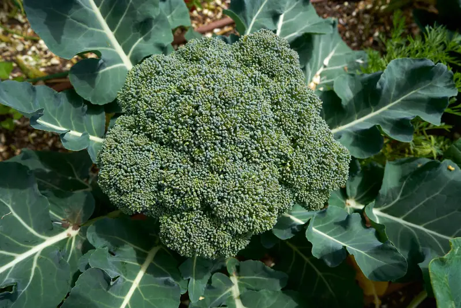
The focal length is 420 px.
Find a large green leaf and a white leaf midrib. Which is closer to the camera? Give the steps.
Large green leaf: at (355, 242), depth ≈ 28.8 cm
White leaf midrib: at (377, 111), depth ≈ 32.0 cm
Depths: 28.8 < 32.0
Answer: large green leaf
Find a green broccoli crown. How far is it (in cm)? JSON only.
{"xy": [219, 144], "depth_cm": 27.3}
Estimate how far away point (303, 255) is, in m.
0.337
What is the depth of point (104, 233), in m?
0.291
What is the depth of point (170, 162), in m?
0.276
